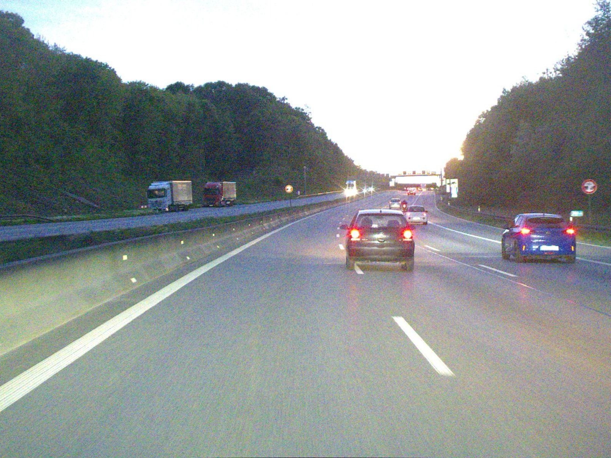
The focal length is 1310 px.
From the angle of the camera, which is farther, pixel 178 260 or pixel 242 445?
pixel 178 260

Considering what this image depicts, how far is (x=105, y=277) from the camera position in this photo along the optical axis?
64.7 ft

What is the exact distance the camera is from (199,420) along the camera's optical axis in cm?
942

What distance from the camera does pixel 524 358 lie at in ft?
44.5

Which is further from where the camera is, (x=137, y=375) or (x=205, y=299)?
(x=205, y=299)

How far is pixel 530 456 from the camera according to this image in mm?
8161

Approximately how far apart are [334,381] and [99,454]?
3763 mm

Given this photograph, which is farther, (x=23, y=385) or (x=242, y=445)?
(x=23, y=385)

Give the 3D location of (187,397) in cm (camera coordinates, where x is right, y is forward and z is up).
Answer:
(-95, 1050, -134)

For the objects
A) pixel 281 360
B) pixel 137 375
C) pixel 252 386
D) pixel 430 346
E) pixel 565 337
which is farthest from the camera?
pixel 565 337

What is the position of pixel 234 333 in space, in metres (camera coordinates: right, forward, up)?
(-0.85, 15.71, -1.24)

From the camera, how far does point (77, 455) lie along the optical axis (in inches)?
316

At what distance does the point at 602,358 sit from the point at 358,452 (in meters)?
6.04

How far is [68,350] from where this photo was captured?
13.5 meters

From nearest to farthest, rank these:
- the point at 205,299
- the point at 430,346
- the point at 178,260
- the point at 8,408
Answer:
the point at 8,408 < the point at 430,346 < the point at 205,299 < the point at 178,260

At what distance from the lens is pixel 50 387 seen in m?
10.9

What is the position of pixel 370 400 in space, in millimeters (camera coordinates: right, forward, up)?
(516, 10417, -1356)

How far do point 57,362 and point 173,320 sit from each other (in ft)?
15.8

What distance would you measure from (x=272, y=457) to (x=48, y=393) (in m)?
3.14

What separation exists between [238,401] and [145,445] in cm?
206

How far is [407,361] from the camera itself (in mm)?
13130

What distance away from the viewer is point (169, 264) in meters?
27.3

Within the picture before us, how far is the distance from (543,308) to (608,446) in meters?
11.8
